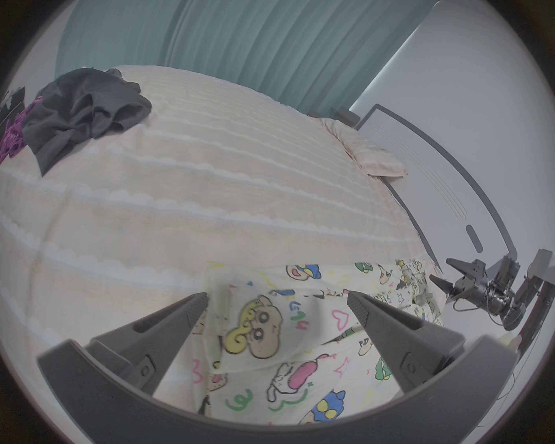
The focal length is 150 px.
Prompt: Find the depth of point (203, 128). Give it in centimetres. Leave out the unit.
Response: 25.6

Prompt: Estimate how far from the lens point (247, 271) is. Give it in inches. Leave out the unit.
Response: 5.4

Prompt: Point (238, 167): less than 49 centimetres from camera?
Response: yes

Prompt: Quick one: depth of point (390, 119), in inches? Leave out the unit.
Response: 33.3

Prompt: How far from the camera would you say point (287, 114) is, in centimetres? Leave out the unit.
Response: 69.8

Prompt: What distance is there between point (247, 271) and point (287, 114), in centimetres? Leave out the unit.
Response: 84.5

